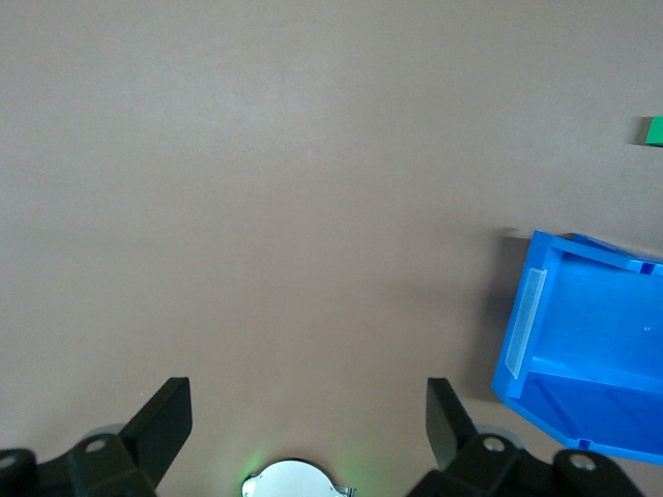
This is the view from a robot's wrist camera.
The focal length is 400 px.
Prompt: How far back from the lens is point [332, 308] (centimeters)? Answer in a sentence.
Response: I'd say 62.5 centimeters.

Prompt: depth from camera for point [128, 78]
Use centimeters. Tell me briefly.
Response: 57.8 centimeters or so.

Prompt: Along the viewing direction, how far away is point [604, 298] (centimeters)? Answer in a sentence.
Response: Its depth is about 57.6 centimeters.

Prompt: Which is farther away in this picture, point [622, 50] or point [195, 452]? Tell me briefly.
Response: Point [195, 452], I'd say.

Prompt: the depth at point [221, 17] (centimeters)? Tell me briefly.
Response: Around 54.6 centimeters.

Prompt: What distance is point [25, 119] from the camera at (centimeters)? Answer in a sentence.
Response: I'd say 60.8 centimeters.

